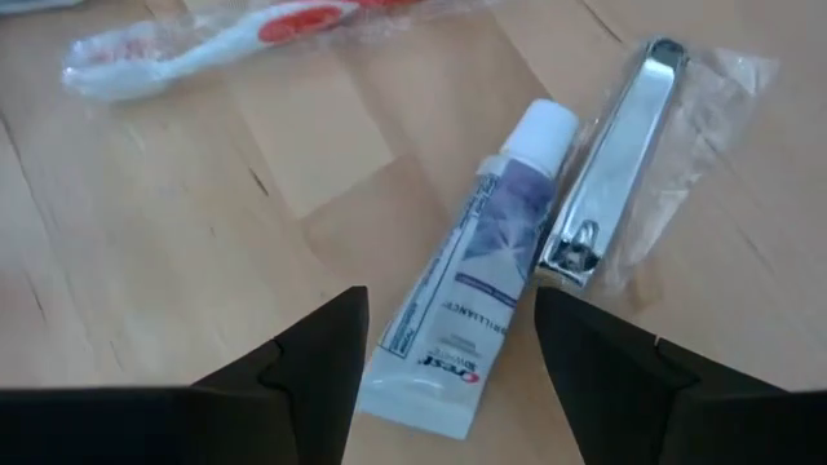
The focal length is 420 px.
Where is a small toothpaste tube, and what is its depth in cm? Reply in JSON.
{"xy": [468, 308], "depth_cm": 11.4}
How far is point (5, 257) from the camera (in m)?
0.163
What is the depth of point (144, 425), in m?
0.035
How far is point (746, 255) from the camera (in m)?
0.117
